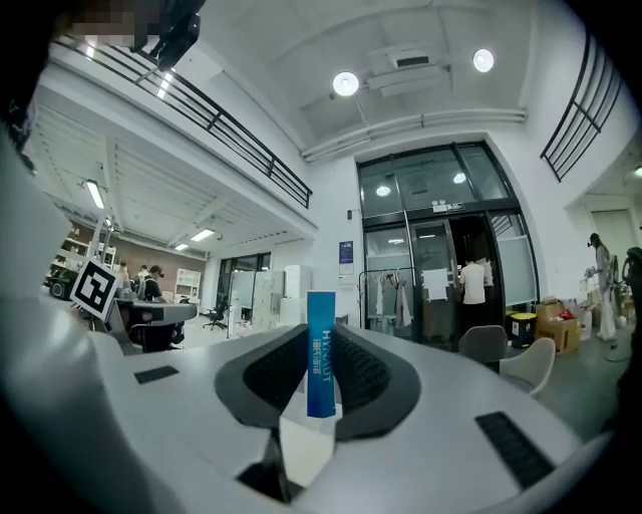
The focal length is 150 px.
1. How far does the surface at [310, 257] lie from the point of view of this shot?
11.0 ft
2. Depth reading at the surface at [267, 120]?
9.0 ft
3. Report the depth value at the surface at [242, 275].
15.3 ft
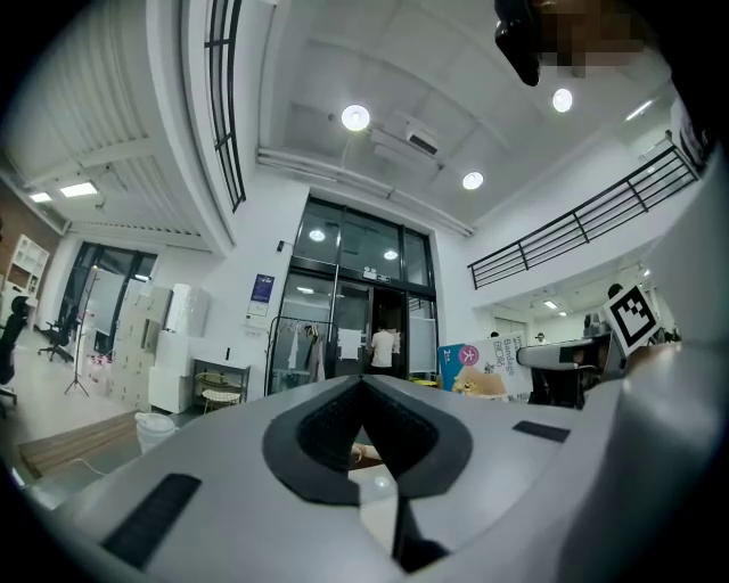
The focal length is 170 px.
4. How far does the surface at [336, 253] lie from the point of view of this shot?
11.6 ft
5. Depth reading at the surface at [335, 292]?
10.5 ft
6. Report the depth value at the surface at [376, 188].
12.2 ft
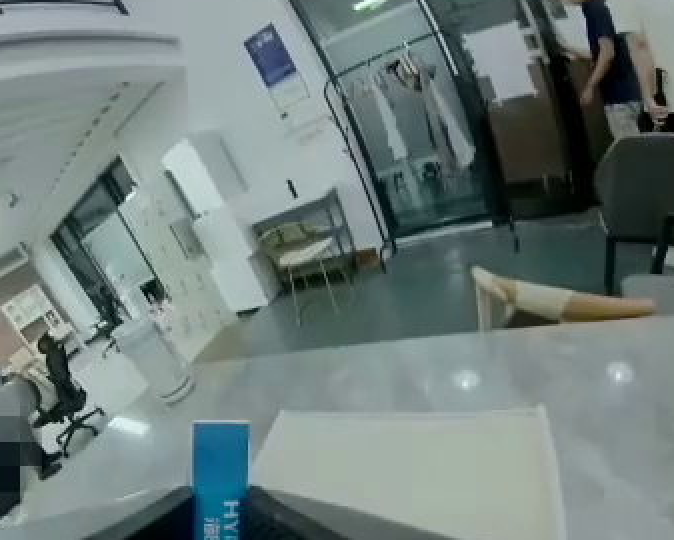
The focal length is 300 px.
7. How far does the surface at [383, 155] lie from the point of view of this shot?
9.1 ft
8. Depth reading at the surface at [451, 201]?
9.3 ft
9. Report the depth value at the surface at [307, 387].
1.5 ft
